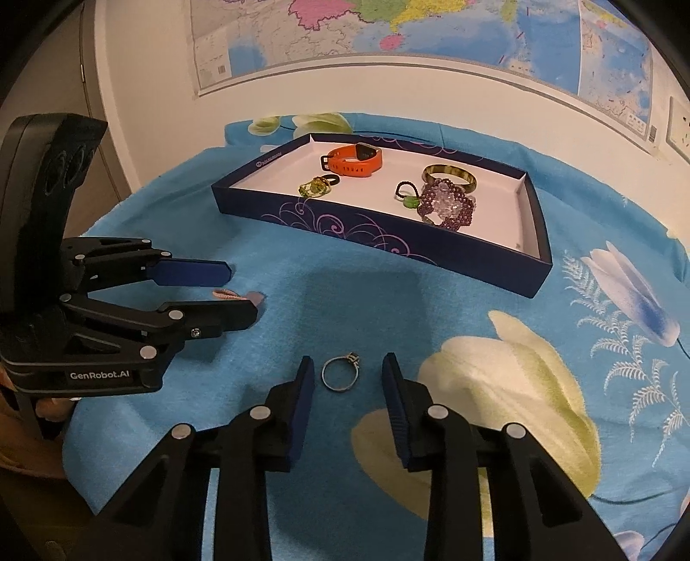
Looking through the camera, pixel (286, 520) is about 0.080 m away.
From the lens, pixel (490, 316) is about 0.143 m away.
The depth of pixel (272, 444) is 0.066 m.
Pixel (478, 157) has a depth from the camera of 0.250 m.
